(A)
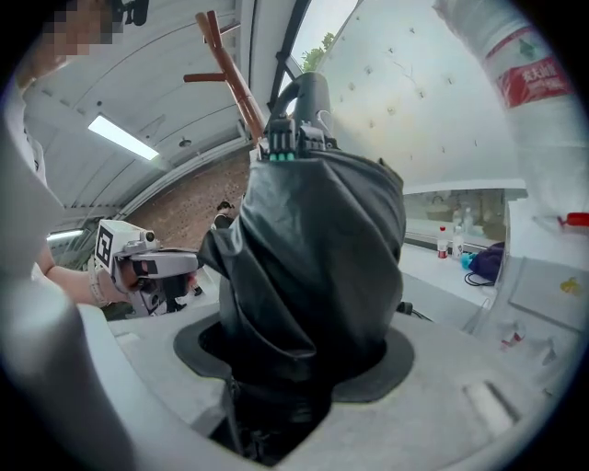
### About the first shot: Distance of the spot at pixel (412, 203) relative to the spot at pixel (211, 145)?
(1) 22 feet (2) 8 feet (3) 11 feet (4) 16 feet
(3)

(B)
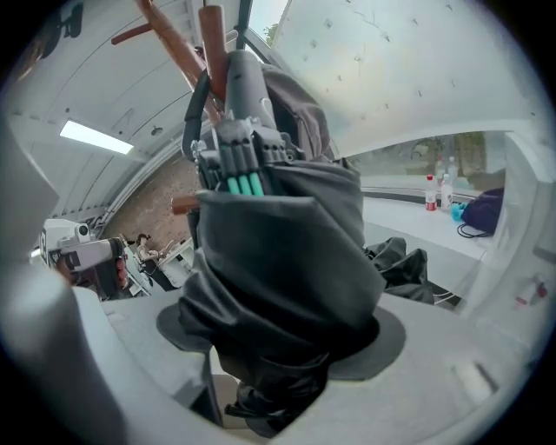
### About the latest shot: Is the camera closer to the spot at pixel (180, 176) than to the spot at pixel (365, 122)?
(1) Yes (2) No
(2)

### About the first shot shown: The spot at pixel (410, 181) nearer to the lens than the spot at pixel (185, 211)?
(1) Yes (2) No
(1)

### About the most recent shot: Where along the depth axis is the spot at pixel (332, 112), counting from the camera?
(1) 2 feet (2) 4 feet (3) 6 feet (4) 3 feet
(4)

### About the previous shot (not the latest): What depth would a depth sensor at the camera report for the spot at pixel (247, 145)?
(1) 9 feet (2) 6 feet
(1)

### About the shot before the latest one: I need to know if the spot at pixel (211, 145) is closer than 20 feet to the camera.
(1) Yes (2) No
(1)

